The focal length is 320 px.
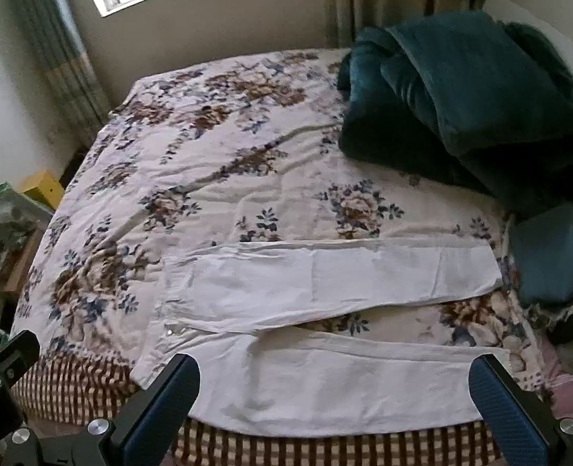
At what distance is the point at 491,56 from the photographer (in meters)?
0.687

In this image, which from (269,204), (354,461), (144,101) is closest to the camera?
(354,461)

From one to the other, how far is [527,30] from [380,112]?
716 millimetres

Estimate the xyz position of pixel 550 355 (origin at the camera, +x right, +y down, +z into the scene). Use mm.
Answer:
(596, 272, 518)

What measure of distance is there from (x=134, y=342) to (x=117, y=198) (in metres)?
0.541

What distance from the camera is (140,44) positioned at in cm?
170.5

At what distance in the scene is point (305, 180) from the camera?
36.70 inches

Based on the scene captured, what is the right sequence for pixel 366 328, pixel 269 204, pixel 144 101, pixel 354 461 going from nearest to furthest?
pixel 354 461 → pixel 366 328 → pixel 269 204 → pixel 144 101

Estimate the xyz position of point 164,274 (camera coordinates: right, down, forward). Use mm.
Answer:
(-322, 101, 805)

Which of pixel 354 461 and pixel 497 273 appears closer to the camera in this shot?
pixel 354 461

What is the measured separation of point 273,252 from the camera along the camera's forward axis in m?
0.801

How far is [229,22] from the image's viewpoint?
1.598 m

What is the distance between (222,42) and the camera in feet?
5.588

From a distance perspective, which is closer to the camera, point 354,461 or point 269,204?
point 354,461

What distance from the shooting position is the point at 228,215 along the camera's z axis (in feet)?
2.924

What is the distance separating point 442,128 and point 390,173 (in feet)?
0.729

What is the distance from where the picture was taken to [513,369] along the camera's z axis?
20.60 inches

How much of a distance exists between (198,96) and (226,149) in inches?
19.12

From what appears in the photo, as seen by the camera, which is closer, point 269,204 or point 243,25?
point 269,204

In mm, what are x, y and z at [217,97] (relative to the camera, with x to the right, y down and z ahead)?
(-312, -583, 1298)

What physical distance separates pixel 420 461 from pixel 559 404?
0.354m

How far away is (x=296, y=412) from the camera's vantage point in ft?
1.835

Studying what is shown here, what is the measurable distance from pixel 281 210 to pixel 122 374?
0.589 metres
